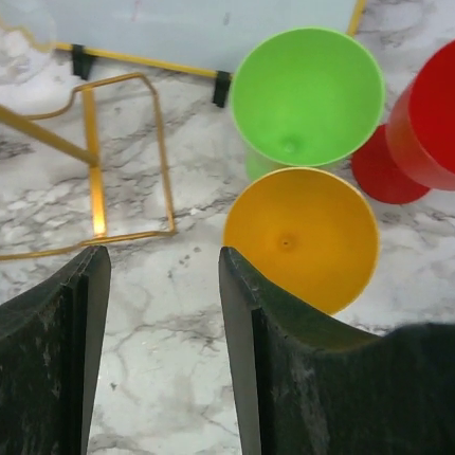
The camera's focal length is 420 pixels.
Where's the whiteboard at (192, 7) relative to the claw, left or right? My answer: right.
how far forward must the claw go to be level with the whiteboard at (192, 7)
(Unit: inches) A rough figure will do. I'd say 11 in.
